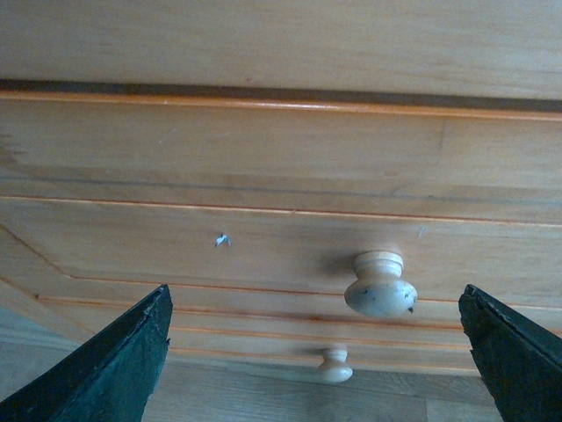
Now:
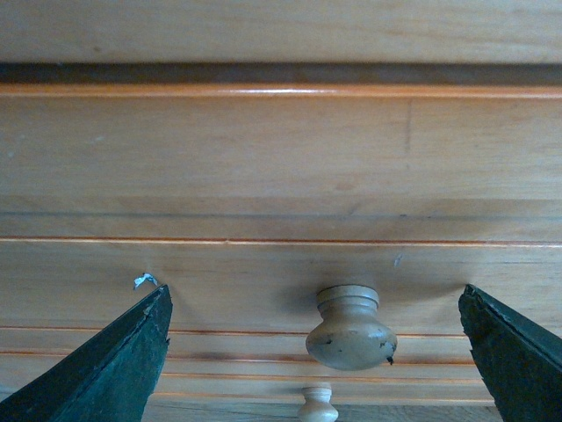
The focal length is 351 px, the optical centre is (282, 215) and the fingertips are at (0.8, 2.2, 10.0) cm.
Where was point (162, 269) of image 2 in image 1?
[237, 232]
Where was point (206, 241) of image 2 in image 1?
[278, 210]
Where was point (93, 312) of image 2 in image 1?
[167, 267]
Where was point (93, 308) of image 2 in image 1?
[169, 263]
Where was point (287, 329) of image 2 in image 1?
[321, 289]
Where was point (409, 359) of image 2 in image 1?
[420, 322]
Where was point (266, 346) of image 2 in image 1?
[300, 305]
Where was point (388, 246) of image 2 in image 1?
[416, 220]
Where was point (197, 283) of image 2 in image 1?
[261, 244]
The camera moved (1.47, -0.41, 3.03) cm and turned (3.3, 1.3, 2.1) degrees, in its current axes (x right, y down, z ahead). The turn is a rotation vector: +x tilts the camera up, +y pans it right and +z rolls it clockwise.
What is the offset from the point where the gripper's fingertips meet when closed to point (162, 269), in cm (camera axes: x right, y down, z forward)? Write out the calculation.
In image 1: (237, 232)
Lens distortion: small
Without the rotation = (237, 232) rotated by (-3.3, -1.3, -2.1) degrees = (230, 254)
Shift in x = 230 - 162 = 68 px
Pixels from centre = 230 - 282 = -52 px
Depth = (focal length * move right - pixels from centre * move ahead) / shift = (351 * 1.47 - (-52) * 3.03) / 68 = (515.97 - (-157.56)) / 68 = 673.53 / 68 = 9.9 cm
Right of the camera = (x - centre x) * depth / focal length = (162 - 282) * 9.9 / 351 = -3.4 cm
Down from the camera = (y - centre y) * depth / focal length = (269 - 215) * 9.9 / 351 = 1.5 cm
Offset = (right, down, depth) - fingertips = (-3.4, 1.5, 9.9) - (0.8, 2.2, 10.0) = (-4.2, -0.7, -0.1) cm
Is that point where the fingertips would close? maybe
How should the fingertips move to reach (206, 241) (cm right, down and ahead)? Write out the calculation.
In image 1: (278, 210)
Lens distortion: small
Without the rotation = (278, 210) rotated by (-3.3, -1.3, -2.1) degrees = (270, 231)
Shift in x = 270 - 206 = 64 px
Pixels from centre = 270 - 282 = -12 px
Depth = (focal length * move right - pixels from centre * move ahead) / shift = (351 * 1.47 - (-12) * 3.03) / 64 = (515.97 - (-36.36)) / 64 = 552.33 / 64 = 8.6 cm
Right of the camera = (x - centre x) * depth / focal length = (206 - 282) * 8.6 / 351 = -1.9 cm
Down from the camera = (y - centre y) * depth / focal length = (241 - 215) * 8.6 / 351 = 0.6 cm
Offset = (right, down, depth) - fingertips = (-1.9, 0.6, 8.6) - (0.8, 2.2, 10.0) = (-2.7, -1.6, -1.4) cm
Is that point where the fingertips would close? no
